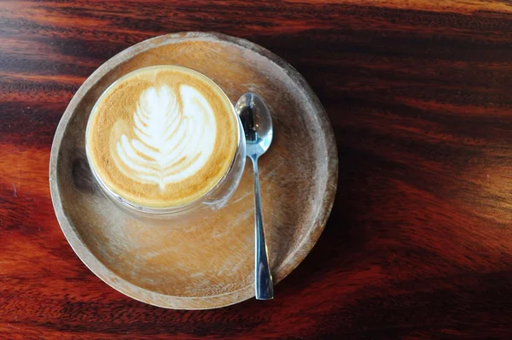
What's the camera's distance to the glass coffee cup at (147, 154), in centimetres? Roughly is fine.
Roughly 40 centimetres from the viewpoint.
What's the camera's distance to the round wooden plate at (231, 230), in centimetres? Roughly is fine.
Roughly 43 centimetres from the viewpoint.
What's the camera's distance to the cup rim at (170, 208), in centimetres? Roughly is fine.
Roughly 39 centimetres from the viewpoint.
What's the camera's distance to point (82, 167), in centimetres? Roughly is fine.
Roughly 44 centimetres from the viewpoint.
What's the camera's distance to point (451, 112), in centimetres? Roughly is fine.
Roughly 48 centimetres from the viewpoint.
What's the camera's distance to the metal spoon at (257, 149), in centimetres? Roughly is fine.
Roughly 44 centimetres from the viewpoint.
